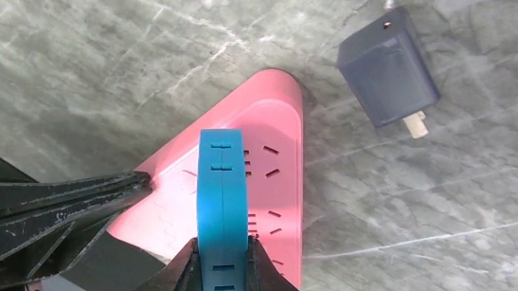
how long the plug in real life
Answer in a sentence.
Along its longest axis, the plug measures 4.9 cm.
How far off is the pink triangular power strip from whoever took this picture? Answer in a sentence.
Relative to the camera, the pink triangular power strip sits at a depth of 15.9 cm.
